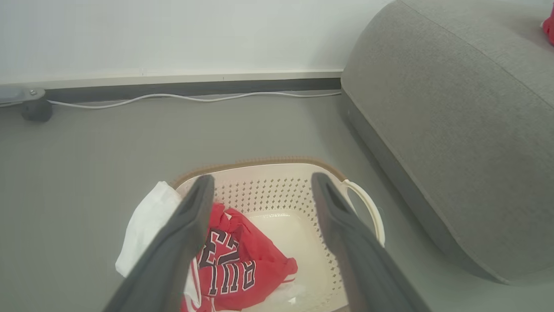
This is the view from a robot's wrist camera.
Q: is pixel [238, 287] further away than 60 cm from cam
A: No
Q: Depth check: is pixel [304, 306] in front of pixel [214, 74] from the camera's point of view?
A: Yes
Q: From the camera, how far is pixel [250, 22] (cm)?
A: 61.8
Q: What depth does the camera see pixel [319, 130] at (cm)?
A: 71.3
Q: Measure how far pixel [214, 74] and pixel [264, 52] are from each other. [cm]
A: 15.5
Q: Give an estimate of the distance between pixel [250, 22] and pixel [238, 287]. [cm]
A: 59.8
